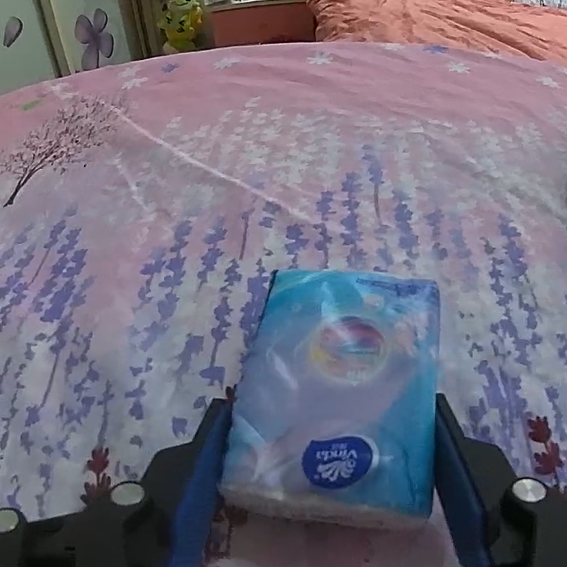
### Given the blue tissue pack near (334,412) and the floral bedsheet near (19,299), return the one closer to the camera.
It's the blue tissue pack.

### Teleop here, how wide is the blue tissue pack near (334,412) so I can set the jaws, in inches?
Approximately 2.0in.

